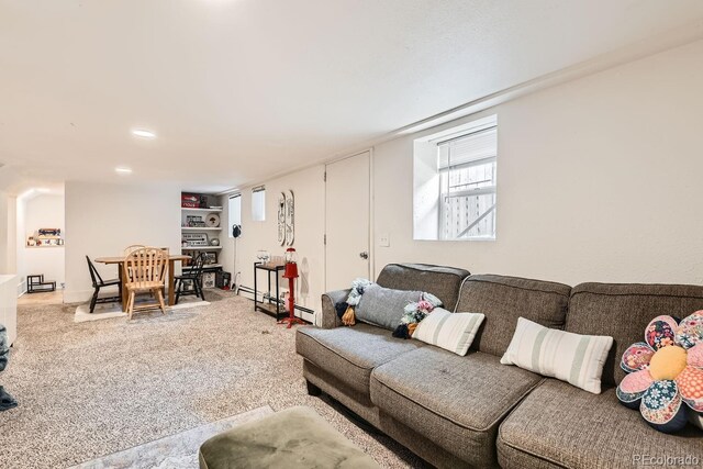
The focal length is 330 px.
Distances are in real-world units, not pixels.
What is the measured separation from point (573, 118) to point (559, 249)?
2.66 feet

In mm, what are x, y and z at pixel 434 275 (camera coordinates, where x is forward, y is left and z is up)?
(2494, -624, -306)

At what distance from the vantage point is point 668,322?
4.60 ft

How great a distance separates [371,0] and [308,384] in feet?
7.70

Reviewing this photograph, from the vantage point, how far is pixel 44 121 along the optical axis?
266 centimetres

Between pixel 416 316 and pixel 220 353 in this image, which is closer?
pixel 416 316

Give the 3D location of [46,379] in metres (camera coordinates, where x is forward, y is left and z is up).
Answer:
(2.61, 2.40, -1.14)

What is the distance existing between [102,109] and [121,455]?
2274 millimetres

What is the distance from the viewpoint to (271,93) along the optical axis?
2229mm

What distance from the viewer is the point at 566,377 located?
1.54 metres

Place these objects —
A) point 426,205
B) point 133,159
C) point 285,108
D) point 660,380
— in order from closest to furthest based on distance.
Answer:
point 660,380 → point 285,108 → point 426,205 → point 133,159

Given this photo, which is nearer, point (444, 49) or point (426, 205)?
point (444, 49)

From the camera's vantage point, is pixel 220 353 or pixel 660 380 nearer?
pixel 660 380

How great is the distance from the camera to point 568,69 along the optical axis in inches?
75.5

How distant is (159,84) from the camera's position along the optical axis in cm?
205

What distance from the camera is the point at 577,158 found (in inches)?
78.9

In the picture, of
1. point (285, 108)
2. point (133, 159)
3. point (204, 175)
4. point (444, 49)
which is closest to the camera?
point (444, 49)

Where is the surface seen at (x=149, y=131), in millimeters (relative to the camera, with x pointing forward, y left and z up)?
(2967, 1804, 924)

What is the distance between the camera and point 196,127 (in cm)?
289

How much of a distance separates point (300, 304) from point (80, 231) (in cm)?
432

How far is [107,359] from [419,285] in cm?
291

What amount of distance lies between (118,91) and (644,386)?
3.17 metres

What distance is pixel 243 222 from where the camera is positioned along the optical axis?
21.0ft
